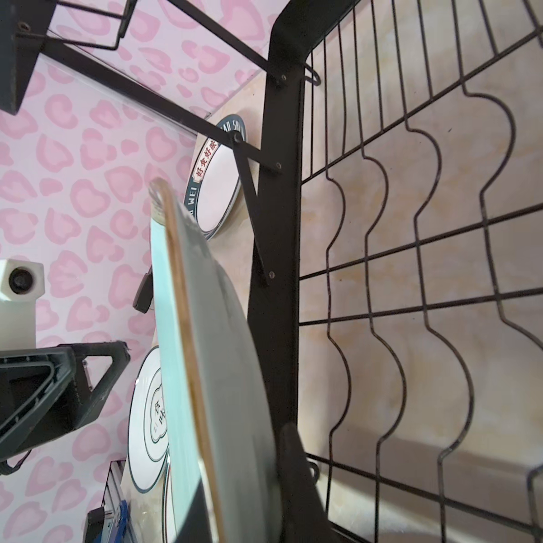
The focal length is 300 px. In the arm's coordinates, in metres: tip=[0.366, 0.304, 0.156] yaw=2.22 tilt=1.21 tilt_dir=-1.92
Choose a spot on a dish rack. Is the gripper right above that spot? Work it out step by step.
Dish rack: pixel (401, 44)
Going straight down, the gripper lands at: (452, 437)
Error right in the image ≈ 0.039 m, ignoring height (the point only appears left of the landing spot because of the viewpoint)
Error up in the image ≈ 0.262 m
Image right, in the arm's axes = (cos(yaw), sin(yaw)) = (cos(2.22), sin(2.22)) = (-0.605, 0.797)
Image up, in the arm's axes = (-sin(yaw), cos(yaw)) = (-0.797, -0.605)
Move = error right * image right + error up * image up = 0.039 * (-0.605, 0.797) + 0.262 * (-0.797, -0.605) = (-0.232, -0.127) m
Goal = tip + move = (0.366, 0.304) + (-0.232, -0.127) = (0.134, 0.177) m
Distance to move = sqrt((-0.232)^2 + (-0.127)^2) = 0.264 m
Lined up (within 0.02 m)? 0.264 >= 0.02, so no
